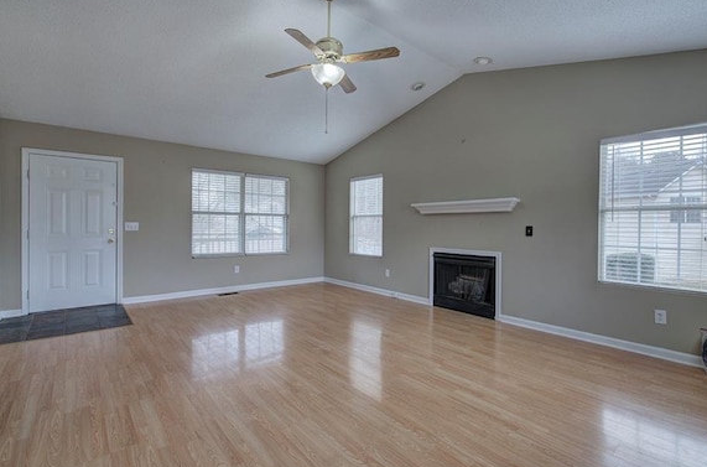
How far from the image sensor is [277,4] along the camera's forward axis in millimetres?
3090

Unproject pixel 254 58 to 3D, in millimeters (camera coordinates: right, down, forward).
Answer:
(-1068, -1879, 3809)

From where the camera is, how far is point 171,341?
3629mm

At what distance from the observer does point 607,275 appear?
3744 millimetres

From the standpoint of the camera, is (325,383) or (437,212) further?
(437,212)

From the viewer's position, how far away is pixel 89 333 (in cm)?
384

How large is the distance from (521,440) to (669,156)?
301 centimetres

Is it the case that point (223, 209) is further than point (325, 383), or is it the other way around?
point (223, 209)

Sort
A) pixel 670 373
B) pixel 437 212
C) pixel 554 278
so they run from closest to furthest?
pixel 670 373
pixel 554 278
pixel 437 212

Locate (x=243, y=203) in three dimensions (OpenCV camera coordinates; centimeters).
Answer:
(-195, -53, 629)

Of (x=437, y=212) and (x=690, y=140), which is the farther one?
(x=437, y=212)

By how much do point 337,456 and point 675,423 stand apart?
2.11 metres

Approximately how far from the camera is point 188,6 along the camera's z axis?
297cm

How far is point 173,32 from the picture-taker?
128 inches

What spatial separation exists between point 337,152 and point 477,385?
504 cm

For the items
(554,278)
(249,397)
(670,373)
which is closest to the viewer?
(249,397)

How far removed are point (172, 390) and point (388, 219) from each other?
4.14 meters

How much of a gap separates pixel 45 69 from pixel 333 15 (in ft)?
9.72

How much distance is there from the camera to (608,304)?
3.71m

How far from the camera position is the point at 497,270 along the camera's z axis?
4613 mm

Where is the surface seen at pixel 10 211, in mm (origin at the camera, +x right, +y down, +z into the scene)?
(-4245, -279, 4357)

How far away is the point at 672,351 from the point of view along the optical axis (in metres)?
3.33

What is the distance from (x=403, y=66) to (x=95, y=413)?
4.40 metres
